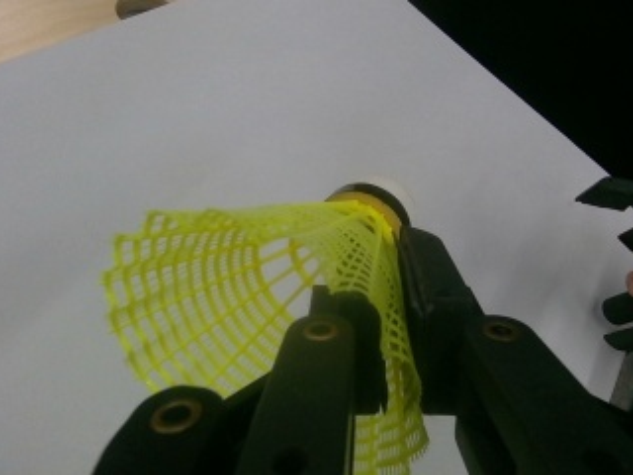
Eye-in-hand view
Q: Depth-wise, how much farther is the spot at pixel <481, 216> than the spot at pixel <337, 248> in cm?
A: 27.4cm
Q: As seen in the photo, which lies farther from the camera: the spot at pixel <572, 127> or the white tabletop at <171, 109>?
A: The spot at pixel <572, 127>
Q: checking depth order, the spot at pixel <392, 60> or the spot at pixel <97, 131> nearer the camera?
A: The spot at pixel <97, 131>
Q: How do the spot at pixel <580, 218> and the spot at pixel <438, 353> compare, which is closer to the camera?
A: The spot at pixel <438, 353>
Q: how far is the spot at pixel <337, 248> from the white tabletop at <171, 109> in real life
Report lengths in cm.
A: 27.8cm
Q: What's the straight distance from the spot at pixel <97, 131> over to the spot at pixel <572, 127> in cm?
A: 57.7cm
